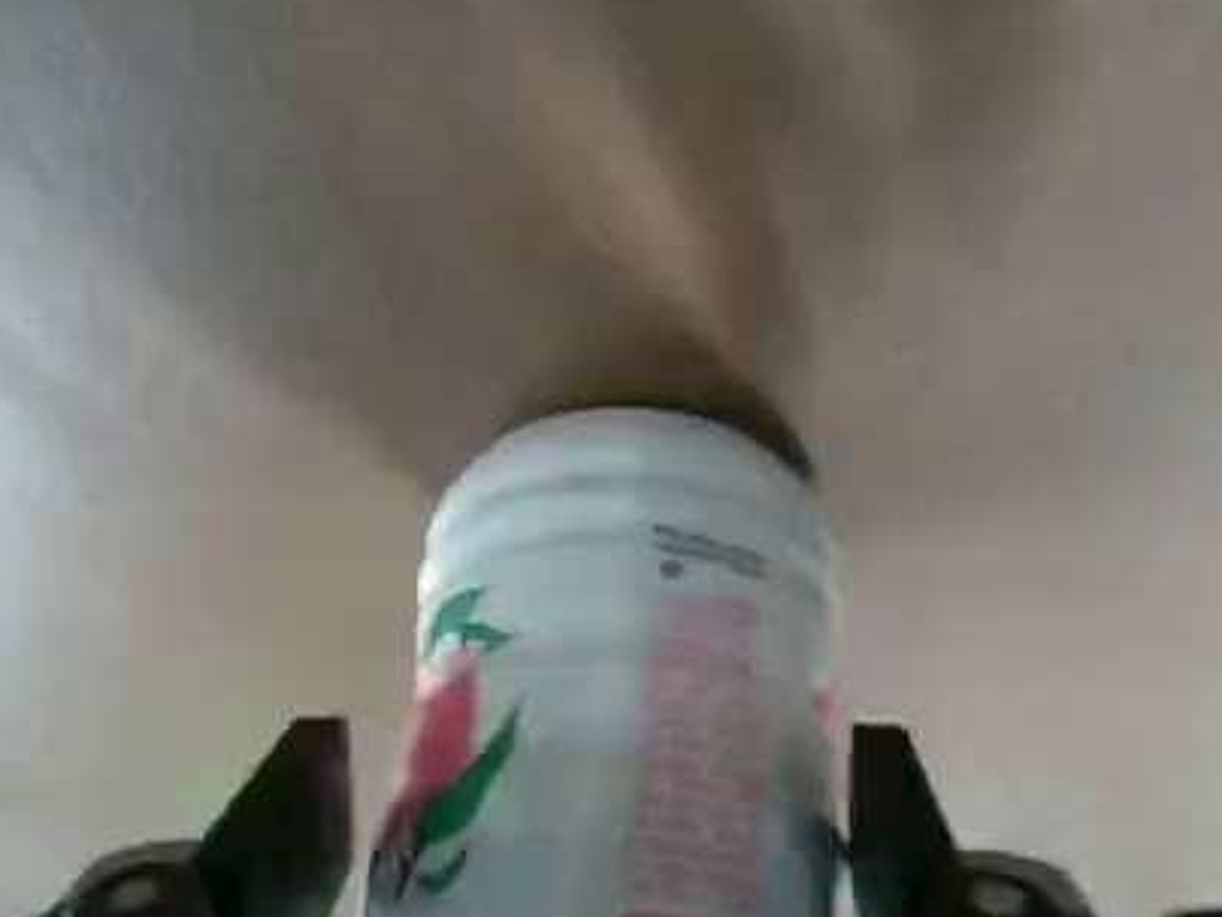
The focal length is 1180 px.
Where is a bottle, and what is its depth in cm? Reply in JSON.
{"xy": [603, 864], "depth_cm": 12.7}
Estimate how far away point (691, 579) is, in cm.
15.1
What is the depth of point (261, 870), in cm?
11.4
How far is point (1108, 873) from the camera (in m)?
0.345
